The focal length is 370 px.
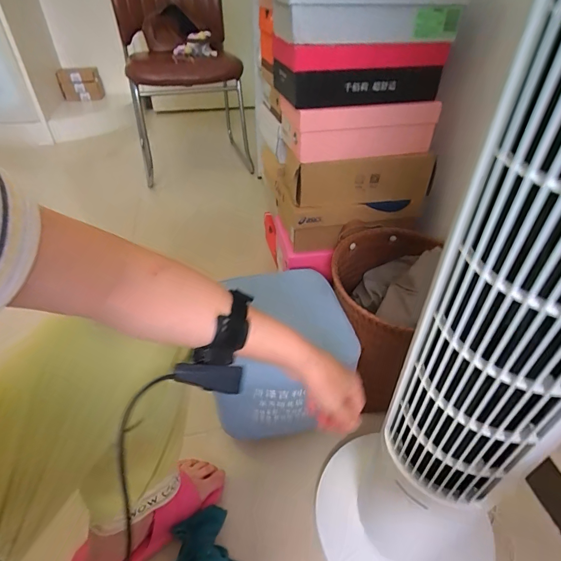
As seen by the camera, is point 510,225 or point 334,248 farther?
point 334,248

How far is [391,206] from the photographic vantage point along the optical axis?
0.845 metres

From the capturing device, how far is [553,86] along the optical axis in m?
0.175

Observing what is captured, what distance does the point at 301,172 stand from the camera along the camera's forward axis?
0.755m

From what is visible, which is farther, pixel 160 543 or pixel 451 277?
pixel 160 543

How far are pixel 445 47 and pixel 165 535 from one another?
99.2cm

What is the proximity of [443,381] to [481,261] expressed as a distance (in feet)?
0.399

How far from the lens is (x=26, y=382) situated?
0.366 meters

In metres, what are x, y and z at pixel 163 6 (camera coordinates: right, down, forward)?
(-0.534, -1.255, 1.683)

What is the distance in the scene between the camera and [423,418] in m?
0.362

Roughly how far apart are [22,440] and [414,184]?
32.34 inches

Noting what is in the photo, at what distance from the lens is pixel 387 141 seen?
773mm

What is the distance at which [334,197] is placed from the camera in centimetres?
80.8

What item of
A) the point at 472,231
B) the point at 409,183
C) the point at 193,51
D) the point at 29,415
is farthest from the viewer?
the point at 193,51

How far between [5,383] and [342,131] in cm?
68.1

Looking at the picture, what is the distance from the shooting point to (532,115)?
0.617 feet

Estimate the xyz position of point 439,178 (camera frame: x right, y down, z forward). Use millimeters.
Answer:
(355, -227, 820)

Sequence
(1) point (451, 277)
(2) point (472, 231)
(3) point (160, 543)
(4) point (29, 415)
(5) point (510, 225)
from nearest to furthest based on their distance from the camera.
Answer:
1. (5) point (510, 225)
2. (2) point (472, 231)
3. (1) point (451, 277)
4. (4) point (29, 415)
5. (3) point (160, 543)

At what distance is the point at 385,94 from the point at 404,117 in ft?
0.197

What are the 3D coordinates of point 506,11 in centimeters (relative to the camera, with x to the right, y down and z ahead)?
(33.0, -39.3, 53.7)

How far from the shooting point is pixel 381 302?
772mm

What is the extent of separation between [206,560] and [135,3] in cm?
213.7

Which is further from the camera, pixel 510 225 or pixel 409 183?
pixel 409 183
